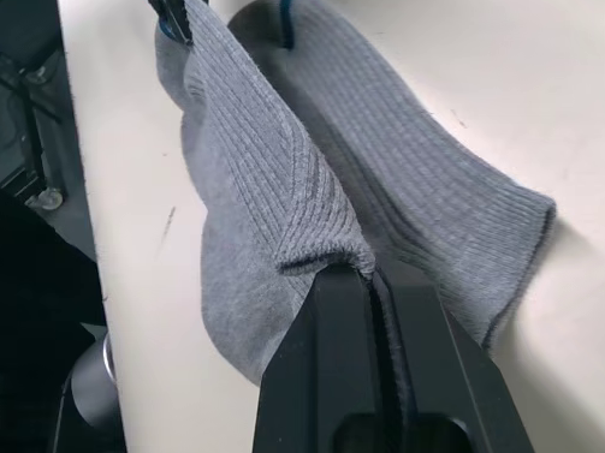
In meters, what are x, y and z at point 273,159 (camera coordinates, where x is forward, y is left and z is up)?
(0.113, 0.007, 0.016)

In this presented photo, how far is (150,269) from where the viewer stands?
0.216 m

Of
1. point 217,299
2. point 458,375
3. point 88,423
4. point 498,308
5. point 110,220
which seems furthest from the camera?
point 88,423

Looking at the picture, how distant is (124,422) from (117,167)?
5.33 inches

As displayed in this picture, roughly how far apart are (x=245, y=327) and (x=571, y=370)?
0.294 ft

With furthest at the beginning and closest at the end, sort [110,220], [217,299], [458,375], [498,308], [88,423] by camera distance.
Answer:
1. [88,423]
2. [110,220]
3. [217,299]
4. [498,308]
5. [458,375]

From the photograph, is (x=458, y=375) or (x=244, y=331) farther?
(x=244, y=331)

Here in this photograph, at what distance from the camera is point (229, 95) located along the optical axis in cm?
13.7

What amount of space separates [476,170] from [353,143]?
44 mm

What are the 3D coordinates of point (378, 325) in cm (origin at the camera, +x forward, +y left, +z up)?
(7.3, -1.2, -1.5)

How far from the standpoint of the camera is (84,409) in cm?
34.0

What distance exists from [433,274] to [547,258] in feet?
0.122

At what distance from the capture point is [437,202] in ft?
0.428

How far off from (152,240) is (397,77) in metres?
0.134

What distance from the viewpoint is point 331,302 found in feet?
0.237

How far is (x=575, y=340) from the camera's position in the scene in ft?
0.397

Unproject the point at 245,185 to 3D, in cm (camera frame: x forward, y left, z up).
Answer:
(11.7, 1.4, 1.0)

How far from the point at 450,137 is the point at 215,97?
7.2 cm

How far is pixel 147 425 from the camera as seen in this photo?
18.1 centimetres

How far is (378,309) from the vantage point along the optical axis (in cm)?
7.5

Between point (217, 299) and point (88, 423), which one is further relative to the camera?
point (88, 423)

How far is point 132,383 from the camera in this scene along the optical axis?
19.3 centimetres
